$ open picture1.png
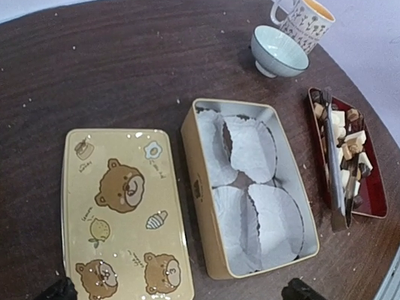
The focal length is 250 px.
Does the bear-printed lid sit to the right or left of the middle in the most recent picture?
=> left
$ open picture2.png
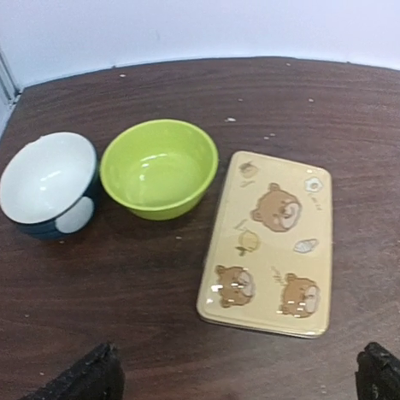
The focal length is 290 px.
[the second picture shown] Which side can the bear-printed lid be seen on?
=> right
